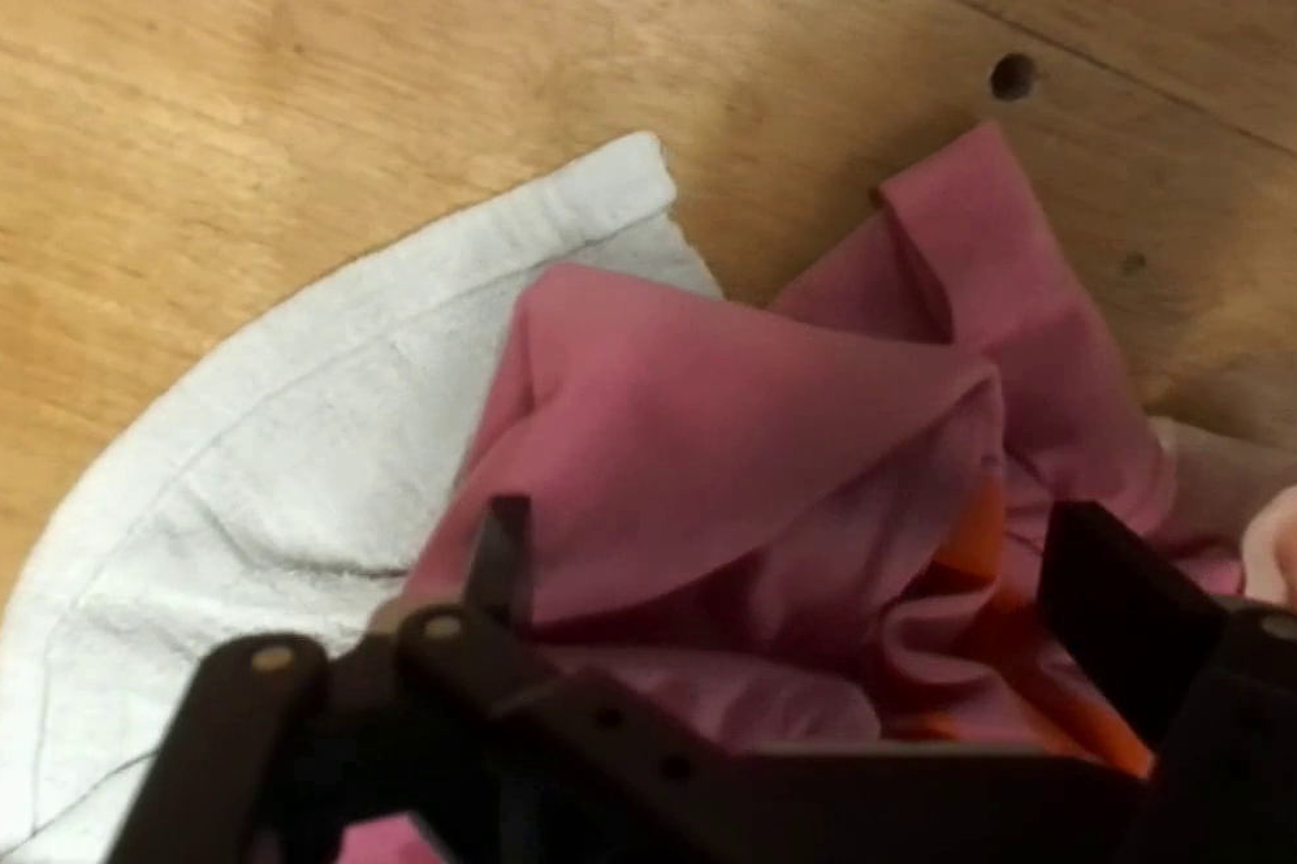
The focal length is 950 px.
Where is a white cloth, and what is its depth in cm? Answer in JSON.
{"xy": [238, 527], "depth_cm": 22.0}
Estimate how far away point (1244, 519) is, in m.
0.193
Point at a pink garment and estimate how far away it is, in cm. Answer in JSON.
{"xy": [794, 465], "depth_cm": 17.6}
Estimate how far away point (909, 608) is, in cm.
18.3
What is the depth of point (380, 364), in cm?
21.1
